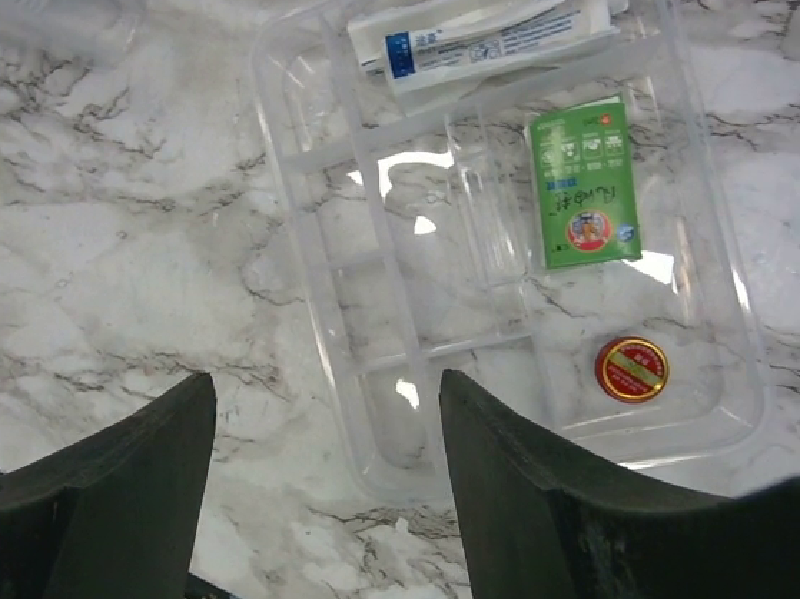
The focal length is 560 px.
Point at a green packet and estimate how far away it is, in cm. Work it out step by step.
Position in the image: (581, 149)
Opposite edges: (575, 108), (594, 261)
Apparent size = √((594 − 575)² + (261 − 108)²) = 154 px
Real size ≈ 5.6 cm
Depth = focal length × real size ÷ apparent size = 560 × 5.6 ÷ 154 = 20.4 cm
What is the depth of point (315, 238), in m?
0.253
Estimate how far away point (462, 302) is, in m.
0.239
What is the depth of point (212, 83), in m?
0.259
